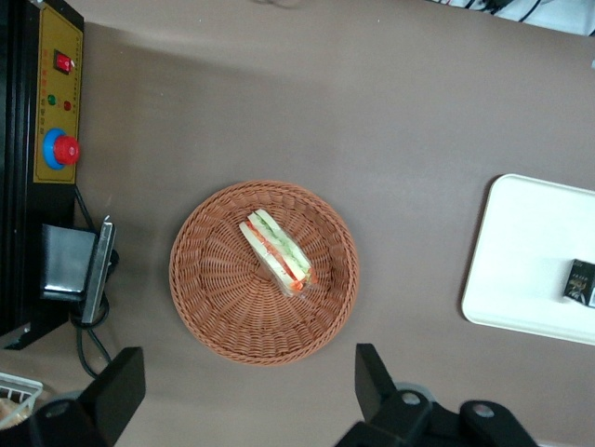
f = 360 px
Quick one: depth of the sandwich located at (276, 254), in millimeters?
511 mm
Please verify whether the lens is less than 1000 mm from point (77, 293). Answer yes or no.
Yes
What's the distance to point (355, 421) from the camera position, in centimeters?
65.3 cm
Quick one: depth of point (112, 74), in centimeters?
57.0 cm
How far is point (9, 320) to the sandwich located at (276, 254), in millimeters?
353 mm
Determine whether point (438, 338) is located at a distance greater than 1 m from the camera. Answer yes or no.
No
